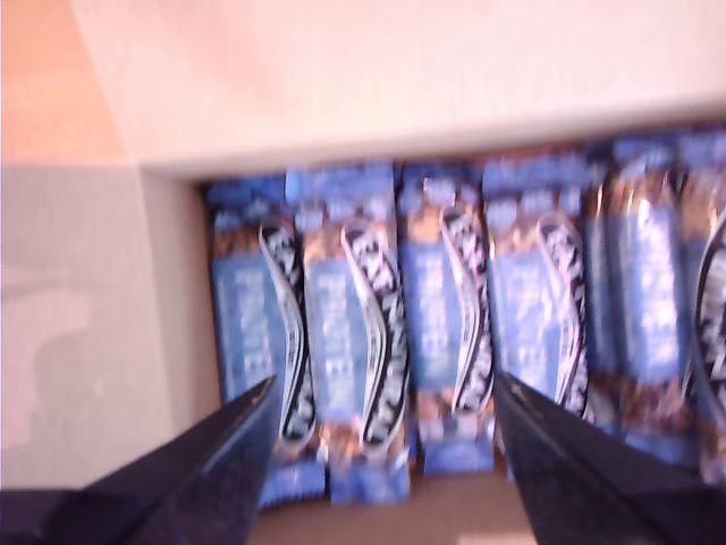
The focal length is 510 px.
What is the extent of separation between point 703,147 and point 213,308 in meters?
0.197

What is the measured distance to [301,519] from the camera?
209mm

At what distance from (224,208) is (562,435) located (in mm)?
165

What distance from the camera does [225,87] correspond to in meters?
0.149

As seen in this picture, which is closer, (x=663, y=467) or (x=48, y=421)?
(x=663, y=467)

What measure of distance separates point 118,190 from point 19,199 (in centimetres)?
2.6

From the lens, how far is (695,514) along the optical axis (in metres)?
0.061

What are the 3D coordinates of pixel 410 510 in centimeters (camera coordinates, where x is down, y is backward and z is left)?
(9.6, -21.4, -1.6)

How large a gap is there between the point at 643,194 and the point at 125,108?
0.602 ft

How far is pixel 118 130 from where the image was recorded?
6.23 inches

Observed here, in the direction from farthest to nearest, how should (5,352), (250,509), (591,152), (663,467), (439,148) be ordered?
(591,152) → (439,148) → (5,352) → (250,509) → (663,467)

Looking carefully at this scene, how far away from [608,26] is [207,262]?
0.163 meters

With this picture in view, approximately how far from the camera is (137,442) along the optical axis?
6.44 inches

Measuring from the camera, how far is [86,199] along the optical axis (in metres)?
0.156

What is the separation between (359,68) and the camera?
0.477 feet

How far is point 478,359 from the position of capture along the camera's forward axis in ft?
0.737

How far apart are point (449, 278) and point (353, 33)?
0.114 meters

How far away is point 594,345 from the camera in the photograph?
21.9 centimetres

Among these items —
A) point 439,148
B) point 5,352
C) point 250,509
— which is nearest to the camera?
point 250,509

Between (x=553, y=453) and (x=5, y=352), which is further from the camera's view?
(x=5, y=352)

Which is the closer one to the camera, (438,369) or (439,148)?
(439,148)

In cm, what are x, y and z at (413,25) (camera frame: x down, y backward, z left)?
(-6.9, -14.0, -1.2)

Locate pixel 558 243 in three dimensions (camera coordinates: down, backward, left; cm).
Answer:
(-1.5, -22.0, -8.0)
